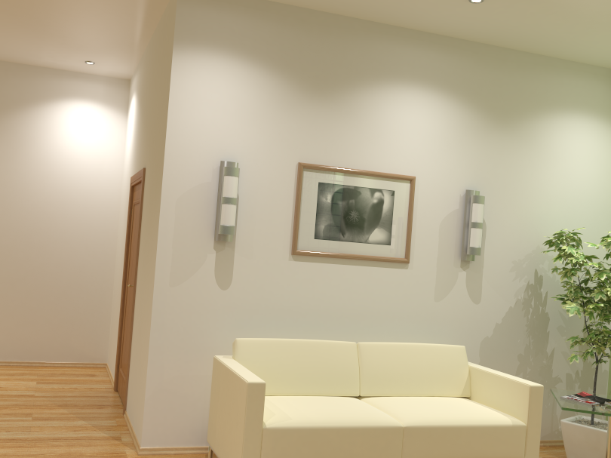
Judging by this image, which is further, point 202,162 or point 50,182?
point 50,182

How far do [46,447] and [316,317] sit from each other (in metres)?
2.15

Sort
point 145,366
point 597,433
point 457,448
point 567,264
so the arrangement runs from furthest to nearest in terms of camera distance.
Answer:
1. point 567,264
2. point 597,433
3. point 145,366
4. point 457,448

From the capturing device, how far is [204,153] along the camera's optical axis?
189 inches

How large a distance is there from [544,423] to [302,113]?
338 centimetres

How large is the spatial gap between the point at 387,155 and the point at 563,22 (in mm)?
1599

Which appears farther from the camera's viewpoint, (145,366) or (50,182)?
(50,182)

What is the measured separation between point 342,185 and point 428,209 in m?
0.77

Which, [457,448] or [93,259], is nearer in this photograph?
[457,448]

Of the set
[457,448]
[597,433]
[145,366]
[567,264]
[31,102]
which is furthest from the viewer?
[31,102]

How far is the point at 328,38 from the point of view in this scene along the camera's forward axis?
5.15 metres

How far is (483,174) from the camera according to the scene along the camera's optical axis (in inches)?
222

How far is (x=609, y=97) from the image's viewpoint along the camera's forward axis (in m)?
6.11

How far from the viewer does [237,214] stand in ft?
16.0

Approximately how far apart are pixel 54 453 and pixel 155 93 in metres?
2.85

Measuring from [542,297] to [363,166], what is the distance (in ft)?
6.60

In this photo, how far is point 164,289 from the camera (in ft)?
15.4

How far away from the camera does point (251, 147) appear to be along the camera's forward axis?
16.2 feet

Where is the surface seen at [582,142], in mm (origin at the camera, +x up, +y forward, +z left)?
(754, 6006, -2431)

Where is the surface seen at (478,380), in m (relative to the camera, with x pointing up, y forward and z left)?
(-1.13, 5.04, -1.29)

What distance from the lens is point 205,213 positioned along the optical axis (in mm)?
4808

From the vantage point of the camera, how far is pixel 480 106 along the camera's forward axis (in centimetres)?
564

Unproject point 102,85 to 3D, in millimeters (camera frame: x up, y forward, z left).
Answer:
(1650, 7621, 2339)
